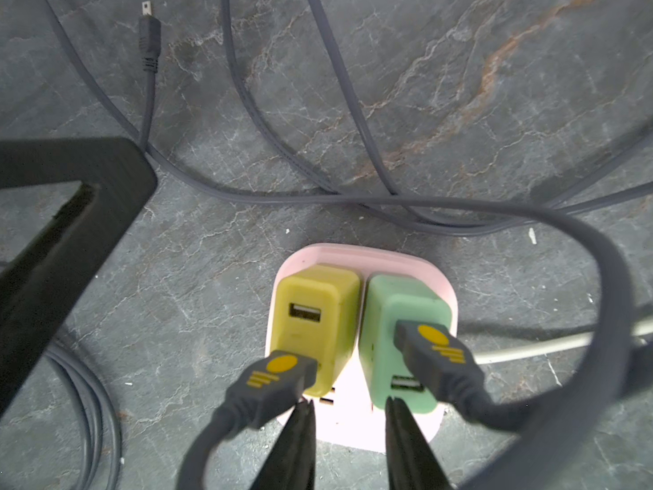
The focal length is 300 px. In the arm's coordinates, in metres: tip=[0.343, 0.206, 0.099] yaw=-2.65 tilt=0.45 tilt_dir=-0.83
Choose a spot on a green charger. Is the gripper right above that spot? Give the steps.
Green charger: pixel (384, 347)
Where the gripper would land: (359, 380)
Offset right in the picture ≈ 0.011 m
Offset up in the picture ≈ 0.016 m
Picture right, in the arm's axes = (cos(yaw), sin(yaw)) = (cos(-2.65), sin(-2.65)) = (-0.882, -0.472)
Picture up, in the arm's axes = (-sin(yaw), cos(yaw)) = (0.472, -0.882)
Move = offset right * picture right + offset up * picture up = 0.011 * (-0.882, -0.472) + 0.016 * (0.472, -0.882) = (-0.002, -0.019) m
New position = tip + move = (0.343, 0.206) + (-0.002, -0.019) = (0.341, 0.187) m
Length of the move = sqrt((-0.002)^2 + (-0.019)^2) = 0.019 m
Lined up (within 0.02 m)? 0.019 < 0.02, so yes
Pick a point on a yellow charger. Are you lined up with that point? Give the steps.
Yellow charger: pixel (316, 311)
Where the gripper would land: (359, 380)
Offset right in the picture ≈ -0.015 m
Offset up in the picture ≈ 0.027 m
Picture right, in the arm's axes = (cos(yaw), sin(yaw)) = (cos(-2.65), sin(-2.65)) = (-0.882, -0.472)
Picture up, in the arm's axes = (-sin(yaw), cos(yaw)) = (0.472, -0.882)
Move = offset right * picture right + offset up * picture up = -0.015 * (-0.882, -0.472) + 0.027 * (0.472, -0.882) = (0.026, -0.017) m
New position = tip + move = (0.343, 0.206) + (0.026, -0.017) = (0.369, 0.189) m
Length of the move = sqrt(0.026^2 + (-0.017)^2) = 0.031 m
Lined up (within 0.02 m)? 0.031 >= 0.02, so no
